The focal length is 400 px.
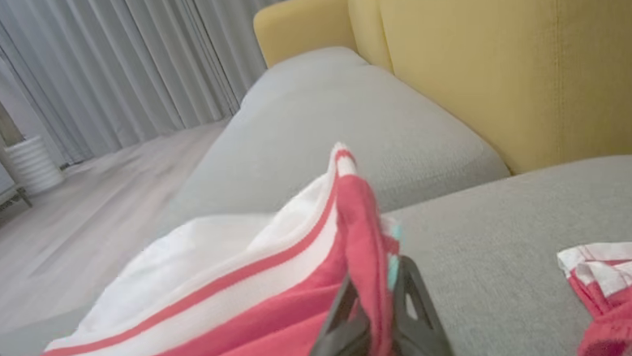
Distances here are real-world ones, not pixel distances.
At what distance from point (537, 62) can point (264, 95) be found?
1100 mm

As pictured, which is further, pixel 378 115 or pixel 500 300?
pixel 378 115

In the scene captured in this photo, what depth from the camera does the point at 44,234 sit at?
2122 mm

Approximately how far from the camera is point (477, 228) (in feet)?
1.002

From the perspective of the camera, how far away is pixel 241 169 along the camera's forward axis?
708mm

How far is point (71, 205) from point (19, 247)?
48.7 cm

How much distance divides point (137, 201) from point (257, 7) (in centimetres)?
192.4

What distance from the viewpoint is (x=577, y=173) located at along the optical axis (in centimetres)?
35.7

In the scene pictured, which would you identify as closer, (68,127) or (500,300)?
(500,300)

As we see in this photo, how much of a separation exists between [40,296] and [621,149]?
5.582 feet

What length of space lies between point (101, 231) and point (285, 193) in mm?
1581

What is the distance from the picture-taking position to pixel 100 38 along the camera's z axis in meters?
3.511

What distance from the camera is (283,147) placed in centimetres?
73.9

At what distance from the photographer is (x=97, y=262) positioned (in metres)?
1.547

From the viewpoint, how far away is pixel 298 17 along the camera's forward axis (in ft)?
8.685

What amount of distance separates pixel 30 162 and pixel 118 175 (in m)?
0.664

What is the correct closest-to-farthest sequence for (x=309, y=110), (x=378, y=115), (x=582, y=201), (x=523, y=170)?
(x=582, y=201), (x=523, y=170), (x=378, y=115), (x=309, y=110)

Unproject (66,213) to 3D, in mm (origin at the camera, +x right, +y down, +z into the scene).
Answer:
(-1346, 204, 2373)

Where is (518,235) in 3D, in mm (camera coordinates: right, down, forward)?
(152, 42, 281)

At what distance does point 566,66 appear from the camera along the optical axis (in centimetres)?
46.2

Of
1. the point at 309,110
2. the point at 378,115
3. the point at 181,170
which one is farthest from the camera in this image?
the point at 181,170

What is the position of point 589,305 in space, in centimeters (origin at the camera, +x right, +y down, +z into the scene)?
(14.9, 6.8, 19.3)

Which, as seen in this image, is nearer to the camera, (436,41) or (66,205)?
(436,41)
